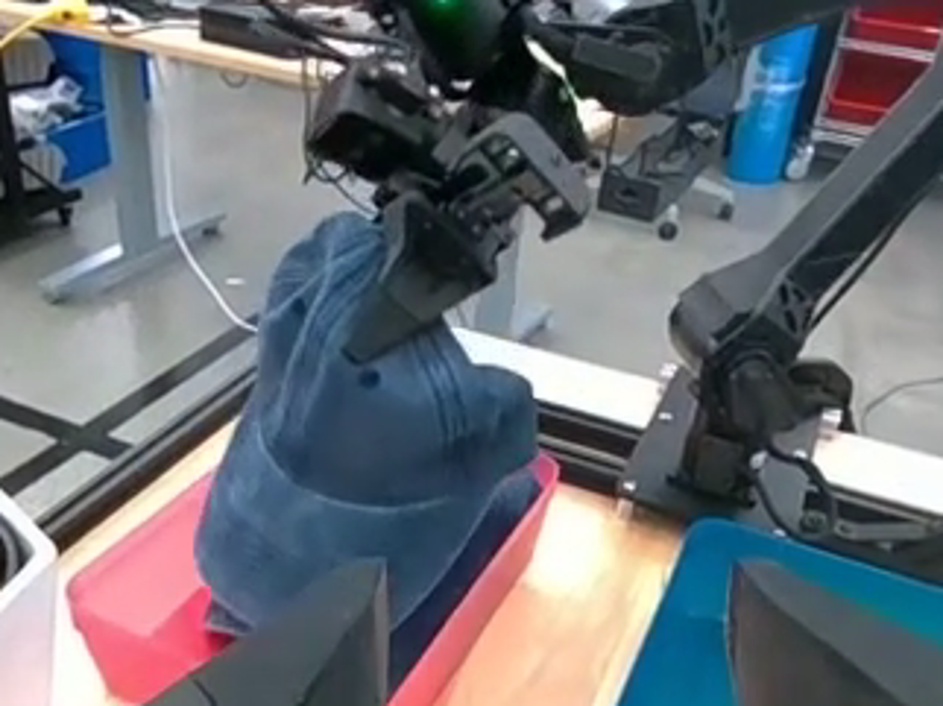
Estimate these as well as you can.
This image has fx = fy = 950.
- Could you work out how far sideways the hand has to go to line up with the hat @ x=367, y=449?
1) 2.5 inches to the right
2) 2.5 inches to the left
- 2
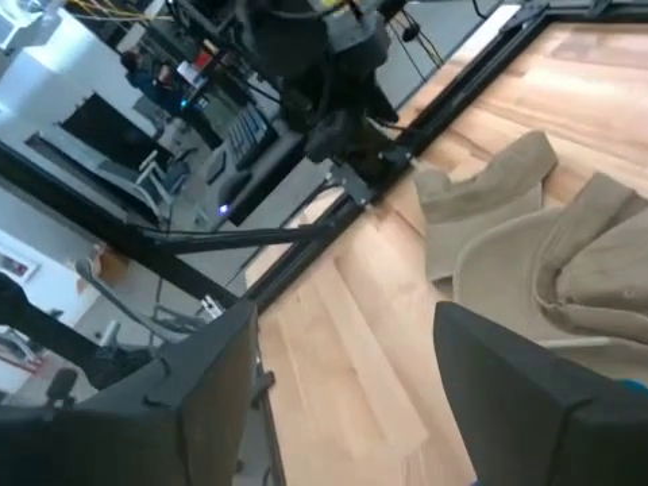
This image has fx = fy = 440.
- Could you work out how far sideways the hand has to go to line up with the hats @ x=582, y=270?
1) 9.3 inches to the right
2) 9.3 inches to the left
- 1
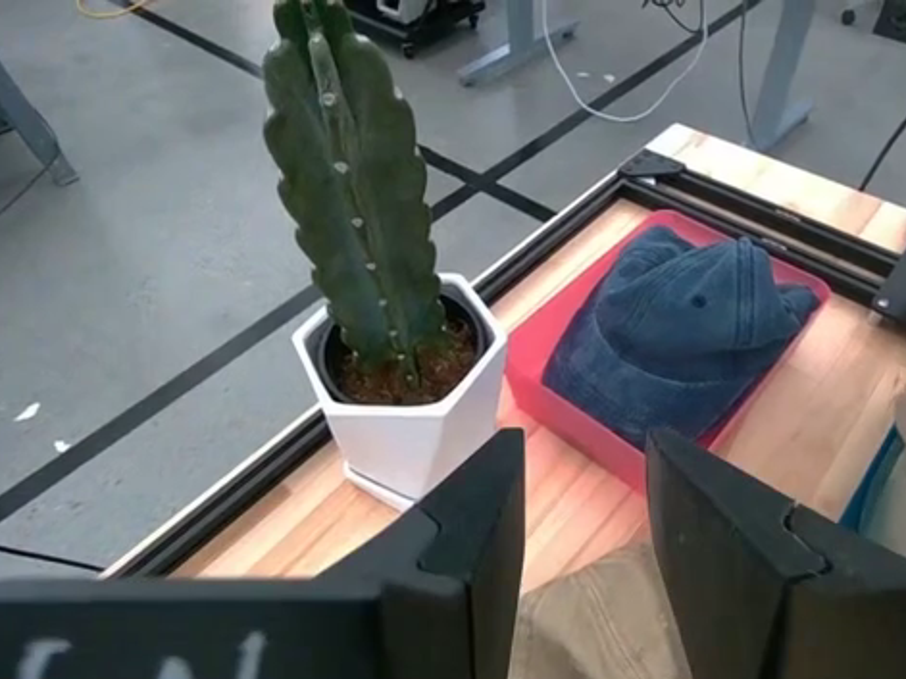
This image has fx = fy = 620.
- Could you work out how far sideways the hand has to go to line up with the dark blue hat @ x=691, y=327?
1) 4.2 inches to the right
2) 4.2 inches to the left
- 1
